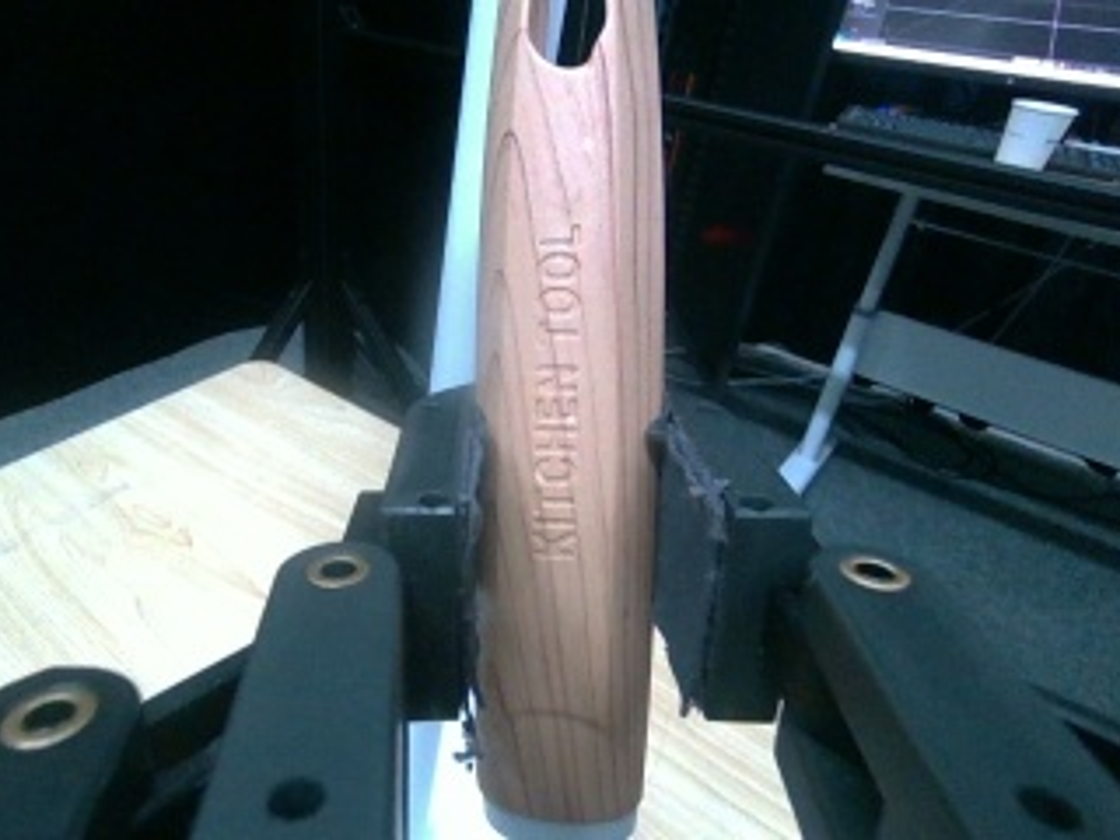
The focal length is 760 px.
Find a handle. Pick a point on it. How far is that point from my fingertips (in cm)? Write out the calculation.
Where the fingertips would meet: at (544, 477), depth ≈ 11.2 cm
Handle: at (572, 215), depth ≈ 9.2 cm
Ahead = object depth - fingertip depth = 9.2 - 11.2 = -2.0 cm
Right of the fingertips ≈ 0.2 cm
Down from the fingertips ≈ -3.3 cm
Distance = √(ahead² + right² + down²) = √((-2.0)² + 0.2² + (-3.3)²) = 3.9 cm
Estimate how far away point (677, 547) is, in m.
0.09
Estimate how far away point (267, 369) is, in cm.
68.7
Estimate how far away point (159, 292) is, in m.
1.59
